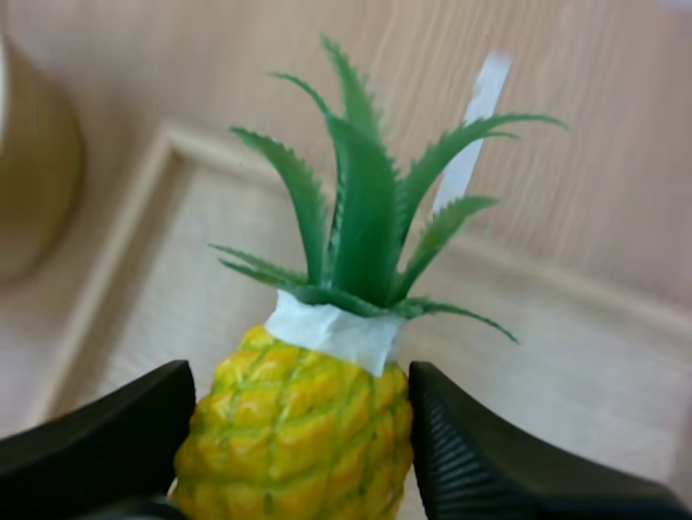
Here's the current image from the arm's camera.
- Which is closer: the pineapple seen at (293, 425), pixel (221, 304)?
- the pineapple seen at (293, 425)
- From pixel (393, 33), how far is the pineapple seen at (293, 425)?
- 0.198m
- does pixel (431, 53) sit closer to the lens than pixel (653, 476) does
Answer yes or no.
- no
